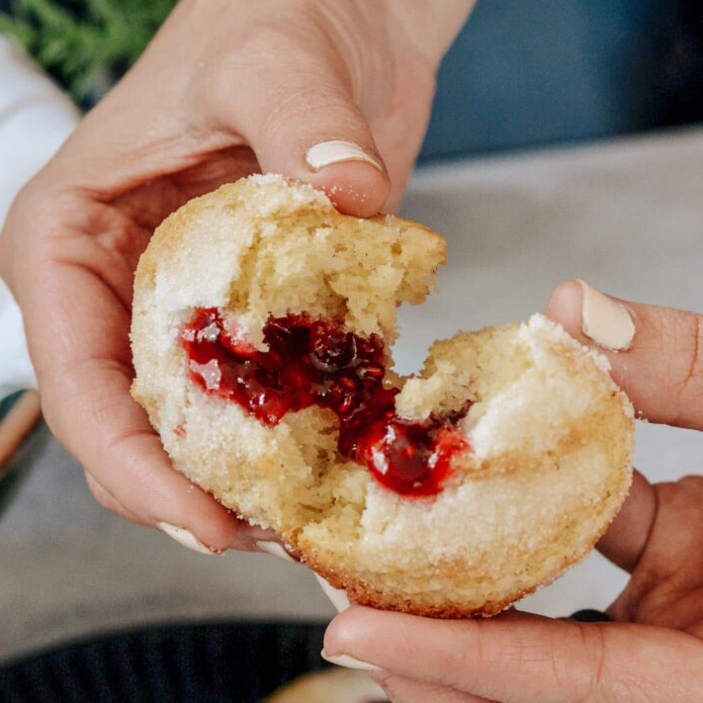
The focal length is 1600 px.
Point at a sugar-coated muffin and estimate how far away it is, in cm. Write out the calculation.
Pixel: (363, 427)
Edge pixels: (144, 257), (589, 549)
Size in the image = √((589 − 144)² + (549 − 257)²) = 532 px
True size ≈ 8.0 cm
Depth = focal length × true size / size in the image = 1600 × 8.0 / 532 = 24.1 cm
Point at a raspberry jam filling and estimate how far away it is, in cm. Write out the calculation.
Pixel: (327, 386)
Edge pixels: (190, 320), (453, 461)
Size in the image = √((453 − 190)² + (461 − 320)²) = 298 px
True size ≈ 4.5 cm
Depth = focal length × true size / size in the image = 1600 × 4.5 / 298 = 24.2 cm
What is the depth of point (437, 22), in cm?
34.1
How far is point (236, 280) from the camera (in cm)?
23.9
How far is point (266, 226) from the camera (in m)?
0.239
